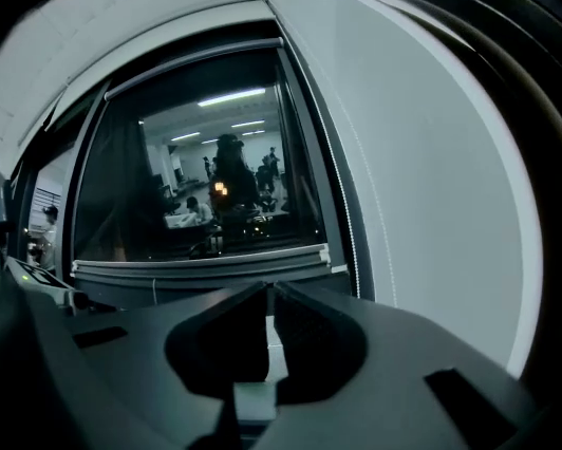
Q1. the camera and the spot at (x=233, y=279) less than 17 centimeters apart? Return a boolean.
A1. False

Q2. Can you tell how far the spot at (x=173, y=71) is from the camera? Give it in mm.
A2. ~366 millimeters

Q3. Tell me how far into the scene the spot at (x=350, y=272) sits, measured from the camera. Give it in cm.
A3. ~31.4 centimeters

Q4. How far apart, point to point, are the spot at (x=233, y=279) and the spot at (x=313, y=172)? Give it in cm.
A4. ~27.6 centimeters

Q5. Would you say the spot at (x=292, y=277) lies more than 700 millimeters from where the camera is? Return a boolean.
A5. False

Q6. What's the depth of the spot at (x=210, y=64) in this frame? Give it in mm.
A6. ~386 millimeters

